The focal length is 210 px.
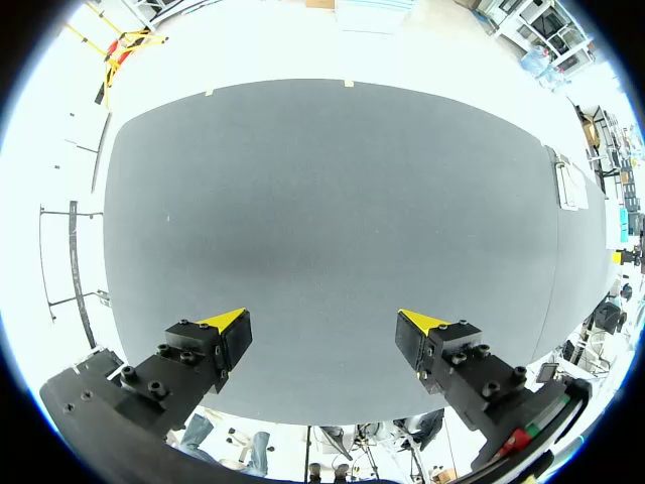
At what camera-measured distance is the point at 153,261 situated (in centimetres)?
31.9

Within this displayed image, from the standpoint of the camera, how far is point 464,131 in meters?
0.304

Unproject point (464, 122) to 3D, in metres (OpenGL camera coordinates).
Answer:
(0.279, 0.231, -0.303)

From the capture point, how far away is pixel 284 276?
31.7cm

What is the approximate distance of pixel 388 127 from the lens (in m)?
0.306

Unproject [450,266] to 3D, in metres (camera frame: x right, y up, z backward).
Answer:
(0.219, -0.045, -0.314)

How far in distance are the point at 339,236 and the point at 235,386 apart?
36.0 cm

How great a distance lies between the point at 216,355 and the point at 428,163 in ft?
1.208

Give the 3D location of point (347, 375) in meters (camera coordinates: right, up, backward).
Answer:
(0.044, -0.241, -0.324)

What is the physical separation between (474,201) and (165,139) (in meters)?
0.604

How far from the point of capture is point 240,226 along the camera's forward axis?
315 mm

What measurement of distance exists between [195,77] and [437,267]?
0.619 m

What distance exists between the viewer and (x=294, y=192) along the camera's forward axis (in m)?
0.312

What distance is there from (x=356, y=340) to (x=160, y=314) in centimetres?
38.5

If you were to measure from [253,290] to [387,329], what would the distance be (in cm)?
22.6

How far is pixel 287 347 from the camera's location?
322 millimetres

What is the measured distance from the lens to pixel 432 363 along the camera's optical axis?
6.7 centimetres

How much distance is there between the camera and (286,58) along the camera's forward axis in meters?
0.299
